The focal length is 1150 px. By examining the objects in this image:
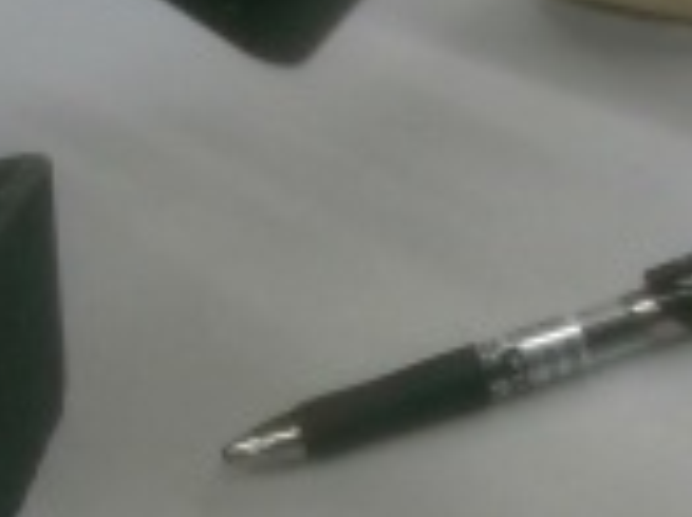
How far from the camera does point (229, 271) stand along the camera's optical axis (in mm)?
277

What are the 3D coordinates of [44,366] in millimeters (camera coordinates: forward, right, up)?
(95, -25, -9)

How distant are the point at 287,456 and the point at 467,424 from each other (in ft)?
0.120

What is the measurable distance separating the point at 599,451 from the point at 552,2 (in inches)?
5.95

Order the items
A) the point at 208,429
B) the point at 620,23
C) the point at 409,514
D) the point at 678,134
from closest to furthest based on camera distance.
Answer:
the point at 409,514, the point at 208,429, the point at 678,134, the point at 620,23

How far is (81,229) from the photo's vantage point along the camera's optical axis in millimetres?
300

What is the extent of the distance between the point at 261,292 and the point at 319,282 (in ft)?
0.046

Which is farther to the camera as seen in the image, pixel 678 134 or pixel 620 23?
pixel 620 23

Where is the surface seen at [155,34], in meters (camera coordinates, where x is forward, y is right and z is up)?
(0.359, -0.060, 0.071)

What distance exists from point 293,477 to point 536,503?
0.159 ft

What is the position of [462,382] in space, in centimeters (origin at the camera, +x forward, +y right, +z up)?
(22.8, 2.3, -2.4)

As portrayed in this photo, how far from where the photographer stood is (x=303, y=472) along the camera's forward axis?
0.233 m

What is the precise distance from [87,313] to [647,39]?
6.38 inches

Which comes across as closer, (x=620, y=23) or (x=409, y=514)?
(x=409, y=514)

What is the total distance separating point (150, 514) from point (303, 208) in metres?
0.088

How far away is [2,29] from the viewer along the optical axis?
381 millimetres

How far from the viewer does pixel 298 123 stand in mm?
311

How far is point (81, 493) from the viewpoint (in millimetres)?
241

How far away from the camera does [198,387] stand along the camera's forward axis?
0.254 m

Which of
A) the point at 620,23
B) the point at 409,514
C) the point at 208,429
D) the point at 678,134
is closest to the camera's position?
the point at 409,514

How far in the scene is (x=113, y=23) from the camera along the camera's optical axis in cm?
36.7

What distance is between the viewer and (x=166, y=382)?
10.10 inches
